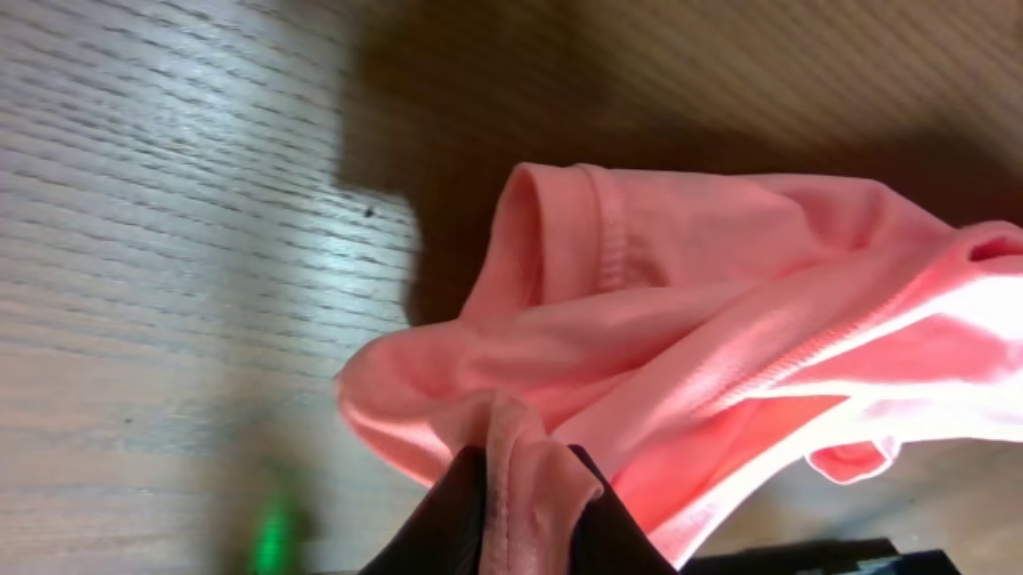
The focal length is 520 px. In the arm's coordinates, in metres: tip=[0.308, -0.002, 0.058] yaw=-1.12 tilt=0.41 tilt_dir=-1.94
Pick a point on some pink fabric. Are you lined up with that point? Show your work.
Pink fabric: pixel (720, 326)
Going straight down, the gripper lands at: (468, 328)
Gap right in the image ≈ 0.060 m
Gap up in the image ≈ -0.003 m
Image right, in the arm's axes = (cos(yaw), sin(yaw)) = (cos(-1.12), sin(-1.12)) = (0.436, -0.900)
Image up, in the arm's axes = (-sin(yaw), cos(yaw)) = (0.900, 0.436)
Move = gap right × image right + gap up × image up = 0.060 × (0.436, -0.900) + (-0.003) × (0.900, 0.436) = (0.023, -0.055) m
New position = tip + move = (0.308, -0.002) + (0.023, -0.055) = (0.331, -0.057) m
Distance to move = √(0.023² + (-0.055)²) = 0.060 m
Lined up (within 0.02 m)? 0.060 ≥ 0.02, so no
